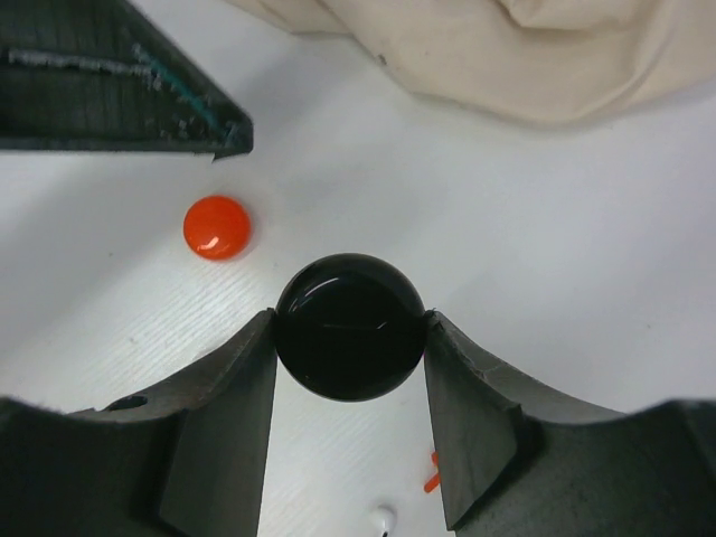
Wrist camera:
Input: What is the true 3D distance from pixel <463, 253> to pixel <95, 360>? [cm] Roughly is fine.
Output: 29 centimeters
Input: Can you tell if pixel <463, 253> is more than 53 centimeters away from the camera?
Output: no
Input: How far does the camera sit from pixel <56, 182>? [cm] Roughly is fine.
Output: 34 centimeters
